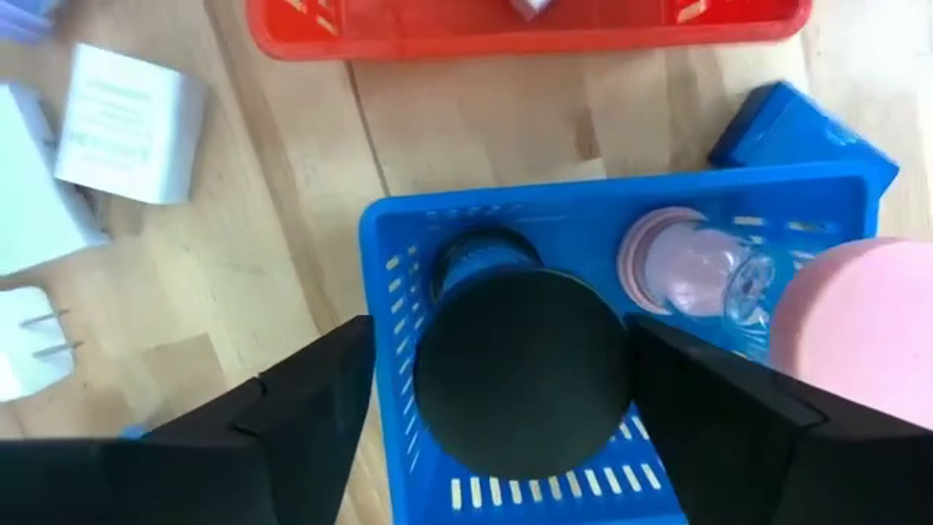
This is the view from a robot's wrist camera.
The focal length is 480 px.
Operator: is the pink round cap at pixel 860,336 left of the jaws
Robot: No.
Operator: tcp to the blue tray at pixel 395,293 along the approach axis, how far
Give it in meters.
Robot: 0.04 m.
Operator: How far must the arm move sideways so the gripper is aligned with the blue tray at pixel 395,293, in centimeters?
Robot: From here, 3 cm left.
